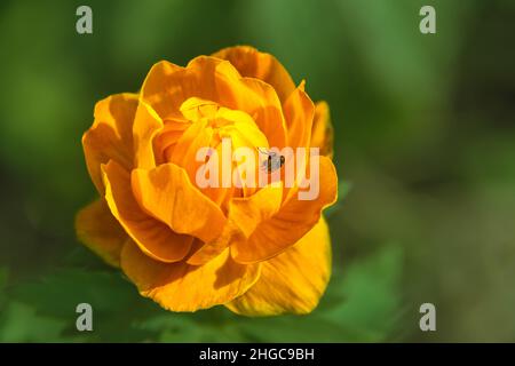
1. Give me the range from the camera to the yellow petal @ column 216, row 90. (in m)
About 0.206 m.
2. Can u tell how long the yellow petal @ column 216, row 90 is
(in m)
About 0.025 m.
